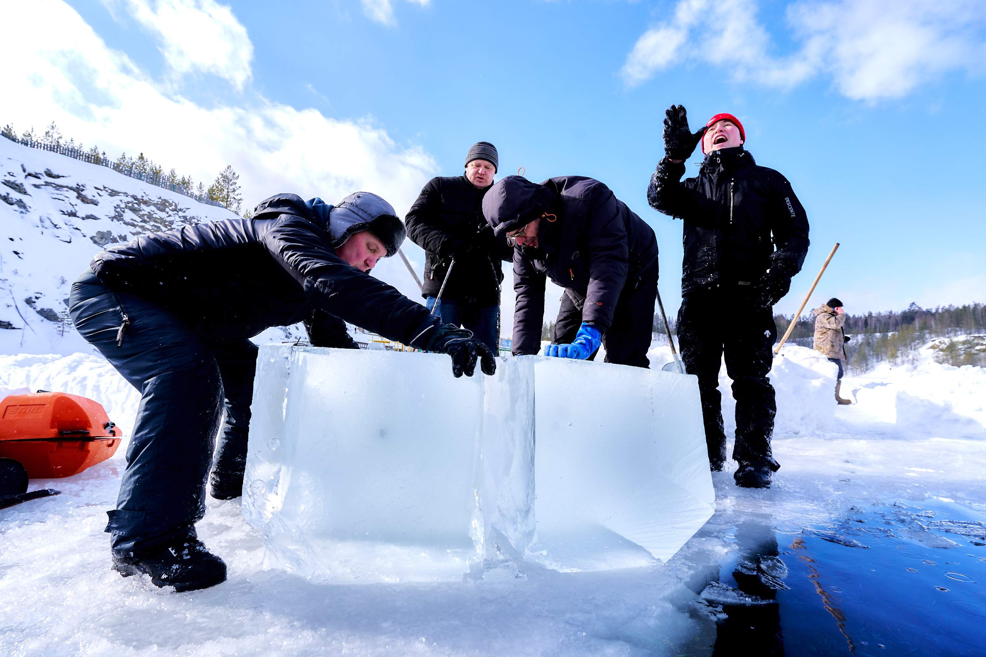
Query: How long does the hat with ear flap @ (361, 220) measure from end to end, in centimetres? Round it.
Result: 33 centimetres.
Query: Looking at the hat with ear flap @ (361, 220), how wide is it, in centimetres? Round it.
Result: 19 centimetres.
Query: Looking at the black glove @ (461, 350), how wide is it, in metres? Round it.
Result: 0.12 metres.
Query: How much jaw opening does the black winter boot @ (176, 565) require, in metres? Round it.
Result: 0.12 metres.
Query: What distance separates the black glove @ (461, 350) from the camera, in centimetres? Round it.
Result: 137 centimetres.
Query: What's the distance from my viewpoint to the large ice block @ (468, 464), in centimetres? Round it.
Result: 144 centimetres.
